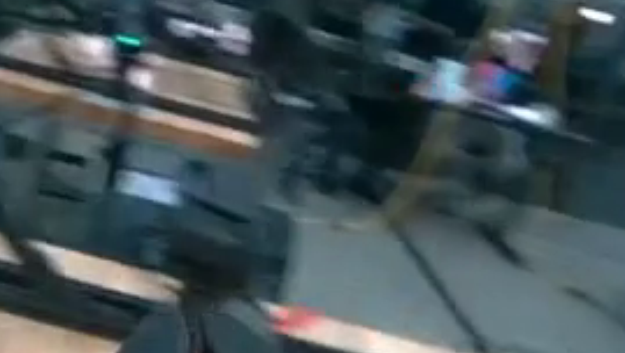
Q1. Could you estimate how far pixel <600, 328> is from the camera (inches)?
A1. 160.7

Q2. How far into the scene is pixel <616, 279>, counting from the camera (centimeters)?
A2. 486.3

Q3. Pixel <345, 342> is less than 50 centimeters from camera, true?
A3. Nope

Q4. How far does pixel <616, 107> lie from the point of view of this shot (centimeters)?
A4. 498.9

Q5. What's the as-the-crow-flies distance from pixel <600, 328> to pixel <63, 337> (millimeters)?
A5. 3800

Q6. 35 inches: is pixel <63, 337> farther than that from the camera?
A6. Nope

